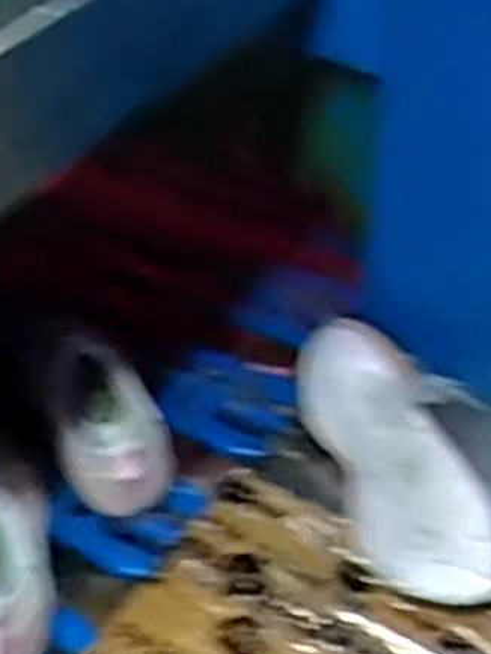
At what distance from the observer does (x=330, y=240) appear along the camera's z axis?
38.00 inches

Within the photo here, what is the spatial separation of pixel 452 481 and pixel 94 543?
264mm

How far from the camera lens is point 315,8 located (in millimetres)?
781

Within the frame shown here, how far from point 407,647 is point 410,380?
211mm

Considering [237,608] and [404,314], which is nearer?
[237,608]

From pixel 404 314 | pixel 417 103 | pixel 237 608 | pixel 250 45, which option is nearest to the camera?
pixel 237 608

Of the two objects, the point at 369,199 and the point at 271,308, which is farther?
the point at 271,308

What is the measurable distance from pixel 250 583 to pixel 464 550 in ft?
0.469

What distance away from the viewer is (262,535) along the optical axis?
0.714m

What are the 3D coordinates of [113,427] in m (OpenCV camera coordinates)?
(-0.092, 0.071, 0.748)

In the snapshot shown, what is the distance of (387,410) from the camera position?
78.4 centimetres

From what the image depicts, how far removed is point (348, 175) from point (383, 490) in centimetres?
28.6

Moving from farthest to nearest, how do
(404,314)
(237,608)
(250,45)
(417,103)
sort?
(404,314), (250,45), (417,103), (237,608)

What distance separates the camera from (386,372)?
31.28 inches

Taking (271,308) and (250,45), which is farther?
(271,308)

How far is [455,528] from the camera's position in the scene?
70.6 centimetres

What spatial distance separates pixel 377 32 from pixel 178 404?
1.101ft

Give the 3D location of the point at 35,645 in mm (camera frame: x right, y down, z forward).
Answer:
(-135, 205, 673)

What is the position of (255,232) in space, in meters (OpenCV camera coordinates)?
(0.010, -0.088, 1.028)

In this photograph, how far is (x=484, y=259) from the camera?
861mm

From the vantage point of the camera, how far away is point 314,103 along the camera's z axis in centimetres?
85.6

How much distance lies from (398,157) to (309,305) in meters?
0.201

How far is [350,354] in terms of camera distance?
2.632 ft
